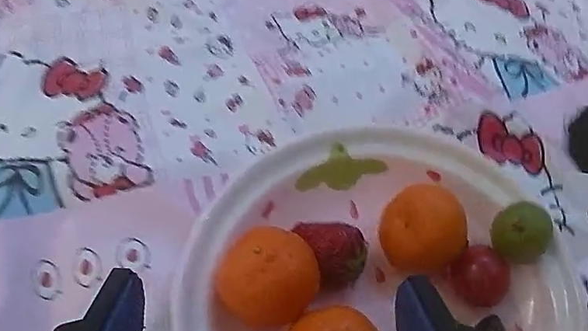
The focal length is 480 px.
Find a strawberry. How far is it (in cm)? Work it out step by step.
Pixel: (340, 249)
Edges: (322, 222), (354, 282)
Span in the image = √((354 - 322)² + (282 - 222)²) = 68 px
Real span ≈ 3.1 cm
Distance = focal length × real span / span in the image = 480 × 3.1 / 68 = 21.9 cm
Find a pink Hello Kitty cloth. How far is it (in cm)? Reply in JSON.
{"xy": [21, 106], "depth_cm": 26.0}
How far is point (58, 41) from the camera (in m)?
0.293
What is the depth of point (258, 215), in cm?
23.0
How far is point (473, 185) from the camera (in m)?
0.244
